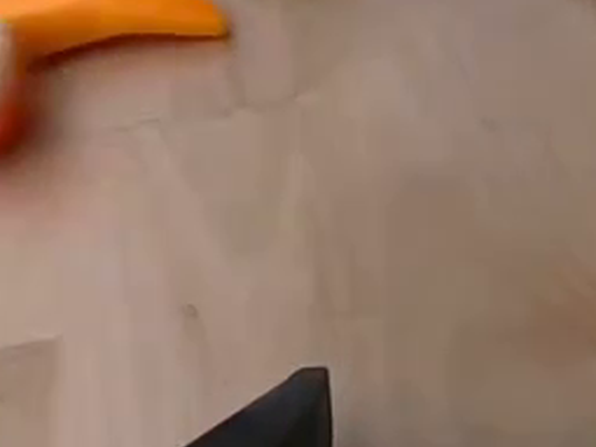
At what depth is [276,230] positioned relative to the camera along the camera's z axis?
0.14 metres

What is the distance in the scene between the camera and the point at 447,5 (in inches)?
6.43

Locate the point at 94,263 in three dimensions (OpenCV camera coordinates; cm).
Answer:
(-3.6, 0.7, 14.2)

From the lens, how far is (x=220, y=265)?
5.34 inches

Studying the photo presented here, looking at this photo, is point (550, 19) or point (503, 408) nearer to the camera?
point (503, 408)

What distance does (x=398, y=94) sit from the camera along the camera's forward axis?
5.95 inches

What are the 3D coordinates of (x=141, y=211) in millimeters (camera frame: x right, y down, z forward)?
(-28, -2, 147)

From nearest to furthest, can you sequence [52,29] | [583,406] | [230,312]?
1. [583,406]
2. [230,312]
3. [52,29]

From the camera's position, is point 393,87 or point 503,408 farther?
point 393,87

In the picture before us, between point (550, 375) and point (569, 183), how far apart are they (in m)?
0.04

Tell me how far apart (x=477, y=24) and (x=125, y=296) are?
89 millimetres

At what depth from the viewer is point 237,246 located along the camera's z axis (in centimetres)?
13.7

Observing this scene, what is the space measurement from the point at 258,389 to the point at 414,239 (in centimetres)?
3.7

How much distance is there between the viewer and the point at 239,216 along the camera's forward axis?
14.1cm

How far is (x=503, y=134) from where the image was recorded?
0.14m

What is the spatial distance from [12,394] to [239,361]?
3.8cm

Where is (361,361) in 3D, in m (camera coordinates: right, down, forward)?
(0.010, 0.022, 0.119)

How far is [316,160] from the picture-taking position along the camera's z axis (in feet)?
0.48

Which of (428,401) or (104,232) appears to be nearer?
(428,401)

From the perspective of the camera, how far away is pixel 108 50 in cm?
17.5

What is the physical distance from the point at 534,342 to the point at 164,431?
0.06 metres

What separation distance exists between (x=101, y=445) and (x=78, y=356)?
1.7 cm

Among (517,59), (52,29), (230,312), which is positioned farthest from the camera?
(52,29)
